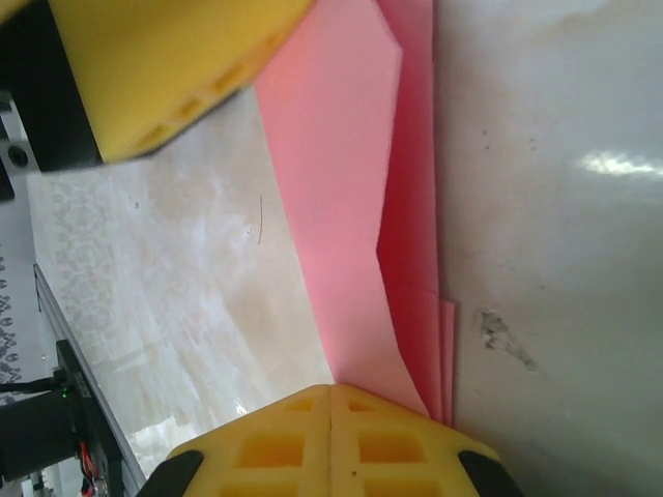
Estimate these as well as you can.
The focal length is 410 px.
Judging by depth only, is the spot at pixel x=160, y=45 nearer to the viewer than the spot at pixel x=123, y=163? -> Yes
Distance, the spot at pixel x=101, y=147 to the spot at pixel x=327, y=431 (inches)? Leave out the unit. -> 2.9
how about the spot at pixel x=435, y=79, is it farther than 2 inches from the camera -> Yes
